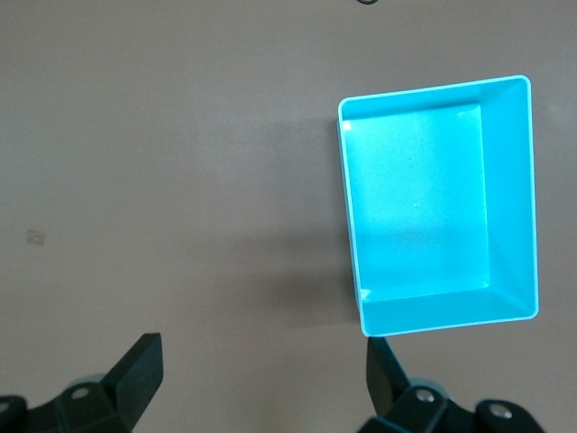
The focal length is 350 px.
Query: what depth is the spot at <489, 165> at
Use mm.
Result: approximately 528 millimetres
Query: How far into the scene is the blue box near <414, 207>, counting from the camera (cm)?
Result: approximately 54.9 centimetres
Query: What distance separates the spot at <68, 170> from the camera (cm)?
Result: approximately 54.9 centimetres
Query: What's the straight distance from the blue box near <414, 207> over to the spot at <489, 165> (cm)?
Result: approximately 12.7 centimetres
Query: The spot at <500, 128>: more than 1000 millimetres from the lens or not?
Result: no
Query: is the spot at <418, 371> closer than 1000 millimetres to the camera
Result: yes
